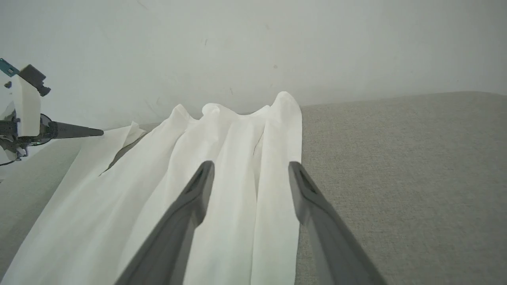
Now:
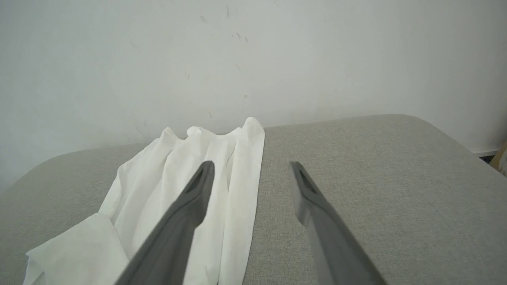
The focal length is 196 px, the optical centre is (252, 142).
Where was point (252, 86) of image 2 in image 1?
[284, 53]
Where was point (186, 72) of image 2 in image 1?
[202, 36]
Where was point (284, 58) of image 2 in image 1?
[328, 14]
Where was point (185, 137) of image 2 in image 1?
[200, 116]
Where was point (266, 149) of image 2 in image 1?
[306, 134]
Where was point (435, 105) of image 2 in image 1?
out of view
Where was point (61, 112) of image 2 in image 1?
[69, 87]
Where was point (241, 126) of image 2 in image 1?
[271, 103]
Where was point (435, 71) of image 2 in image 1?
out of view
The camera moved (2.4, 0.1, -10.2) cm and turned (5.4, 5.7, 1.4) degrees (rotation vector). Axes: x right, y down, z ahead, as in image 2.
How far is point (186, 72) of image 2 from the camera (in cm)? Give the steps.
Match in image 1: (202, 36)
Lens distortion: small
Corrected for the turn = (202, 36) rotated by (-5.4, -5.7, -1.4) degrees = (181, 57)
Shift in y = 57 - 72 = -15 px
Pixels from centre = 57 - 142 = -85 px
Depth = (focal length × move down - pixels from centre × move ahead) / shift = (196 × 0.1 - (-85) × (-10.2)) / (-15) = (19.6 - 867) / (-15) = -847.4 / (-15) = 56.5 cm
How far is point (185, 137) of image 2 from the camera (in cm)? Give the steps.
Match in image 1: (200, 116)
Lens distortion: small
Corrected for the turn = (200, 116) rotated by (-5.4, -5.7, -1.4) degrees = (179, 136)
Shift in x = 179 - 185 = -6 px, too small to triangulate
Depth ≈ 68.2 cm
